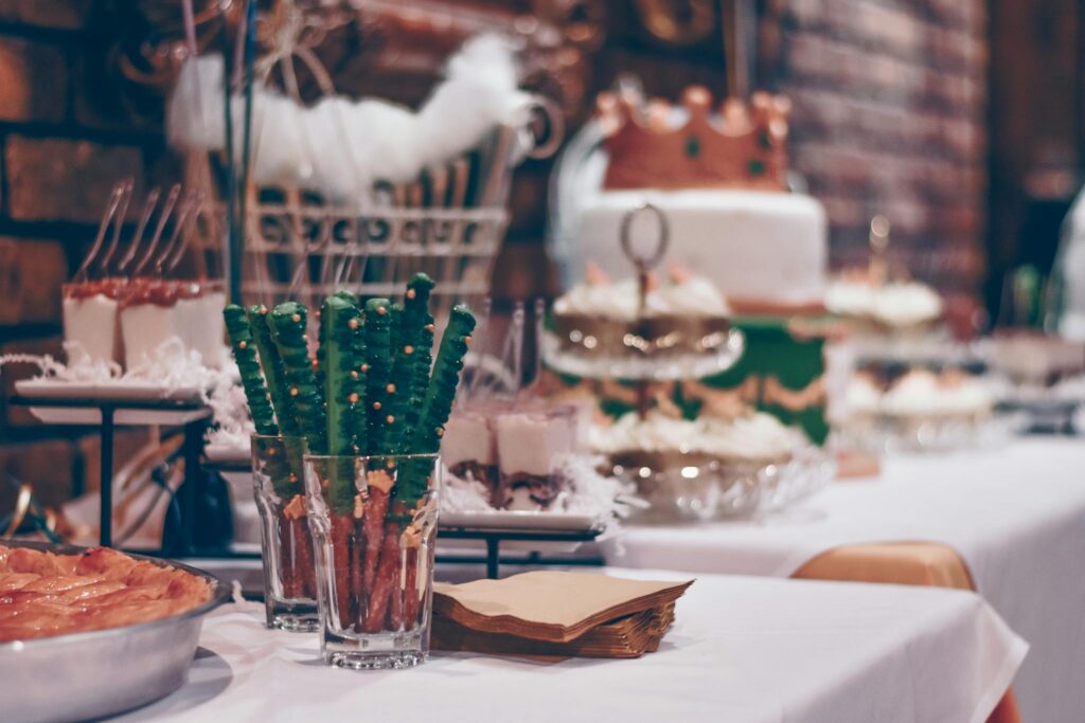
The picture puts the white tiered cake at a depth of 7.4 ft.
The maximum extent of the tiered dessert stand at (675, 364) is roughly 0.9 ft.
The estimated length of the crown cake topper is 0.6 ft.
In camera coordinates, the green pretzel rod at (342, 394) has a depth of 4.5 ft.
Judging from the image, the glass parfait cup at (374, 556) is about 0.4 ft long.
